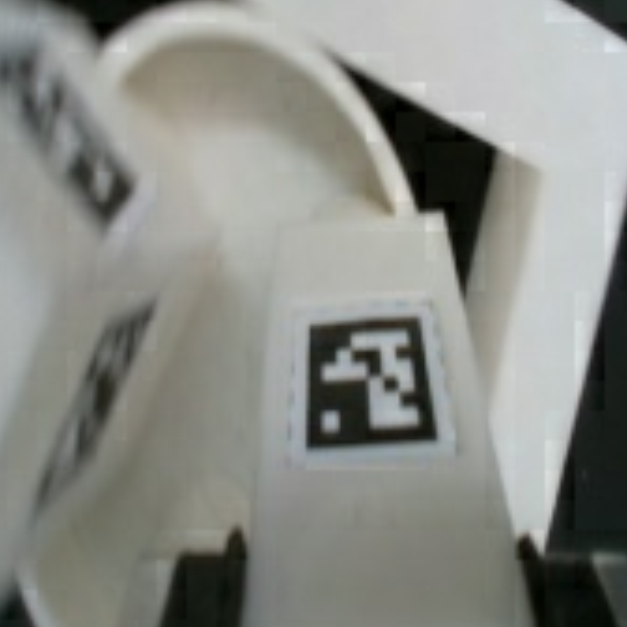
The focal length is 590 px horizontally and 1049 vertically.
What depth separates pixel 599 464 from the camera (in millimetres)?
177

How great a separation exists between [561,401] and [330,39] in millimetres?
74

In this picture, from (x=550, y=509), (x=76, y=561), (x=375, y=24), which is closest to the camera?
(x=375, y=24)

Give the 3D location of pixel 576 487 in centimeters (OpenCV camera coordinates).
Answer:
(8.0, 3.0, 17.7)

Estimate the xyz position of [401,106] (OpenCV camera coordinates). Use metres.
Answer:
(0.023, -0.031, 0.156)

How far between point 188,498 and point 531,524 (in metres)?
0.09

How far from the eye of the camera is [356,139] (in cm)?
14.5

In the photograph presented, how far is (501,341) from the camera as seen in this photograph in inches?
5.42

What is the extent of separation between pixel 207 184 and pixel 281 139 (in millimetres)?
20

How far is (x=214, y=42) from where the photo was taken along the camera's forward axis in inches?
5.20

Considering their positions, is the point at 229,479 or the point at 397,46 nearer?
the point at 397,46

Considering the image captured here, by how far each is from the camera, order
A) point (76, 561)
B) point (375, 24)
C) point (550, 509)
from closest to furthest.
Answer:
point (375, 24)
point (550, 509)
point (76, 561)

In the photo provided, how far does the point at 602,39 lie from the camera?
127mm

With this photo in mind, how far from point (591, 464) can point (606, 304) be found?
29mm

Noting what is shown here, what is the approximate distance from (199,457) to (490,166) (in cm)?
9.2

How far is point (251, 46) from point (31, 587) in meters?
0.10

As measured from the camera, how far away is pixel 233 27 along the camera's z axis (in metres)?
0.13

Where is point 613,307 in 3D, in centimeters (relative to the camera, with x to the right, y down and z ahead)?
(8.8, -0.1, 16.8)

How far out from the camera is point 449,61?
0.412 ft

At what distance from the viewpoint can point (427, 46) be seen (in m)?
0.12

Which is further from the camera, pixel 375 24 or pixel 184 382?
pixel 184 382

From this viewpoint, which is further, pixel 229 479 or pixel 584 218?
pixel 229 479

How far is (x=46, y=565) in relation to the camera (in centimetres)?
15.9
